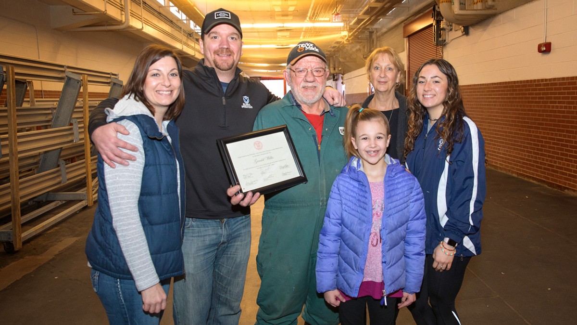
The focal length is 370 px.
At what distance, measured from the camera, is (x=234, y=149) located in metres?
1.82

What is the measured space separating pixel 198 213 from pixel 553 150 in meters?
6.19

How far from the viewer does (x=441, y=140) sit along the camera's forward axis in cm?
194

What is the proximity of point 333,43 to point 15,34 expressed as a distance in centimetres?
1363

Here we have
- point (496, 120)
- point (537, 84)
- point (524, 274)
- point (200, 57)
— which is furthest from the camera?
point (200, 57)

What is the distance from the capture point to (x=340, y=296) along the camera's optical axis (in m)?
1.90

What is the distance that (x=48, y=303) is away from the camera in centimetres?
314

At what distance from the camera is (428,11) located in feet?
31.9

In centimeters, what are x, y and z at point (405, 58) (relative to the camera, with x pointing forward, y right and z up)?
(1225, 387, 345)

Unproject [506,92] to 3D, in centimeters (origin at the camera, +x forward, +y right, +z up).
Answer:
(711, 417, 134)

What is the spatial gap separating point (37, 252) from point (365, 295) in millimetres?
4039

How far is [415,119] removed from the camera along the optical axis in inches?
86.3

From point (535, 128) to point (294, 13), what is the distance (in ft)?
28.1

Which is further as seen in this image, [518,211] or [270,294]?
[518,211]

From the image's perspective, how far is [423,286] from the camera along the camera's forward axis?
2.11 m

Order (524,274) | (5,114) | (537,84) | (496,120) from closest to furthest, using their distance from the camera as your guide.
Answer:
(524,274)
(5,114)
(537,84)
(496,120)

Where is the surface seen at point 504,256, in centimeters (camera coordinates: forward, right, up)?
(376, 219, -95)

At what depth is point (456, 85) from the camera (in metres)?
2.04

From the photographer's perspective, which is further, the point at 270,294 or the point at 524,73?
the point at 524,73

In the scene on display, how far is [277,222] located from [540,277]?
2735 millimetres

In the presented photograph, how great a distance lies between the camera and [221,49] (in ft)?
7.00

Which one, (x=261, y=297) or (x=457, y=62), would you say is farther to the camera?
(x=457, y=62)

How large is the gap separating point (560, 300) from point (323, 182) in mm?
2367
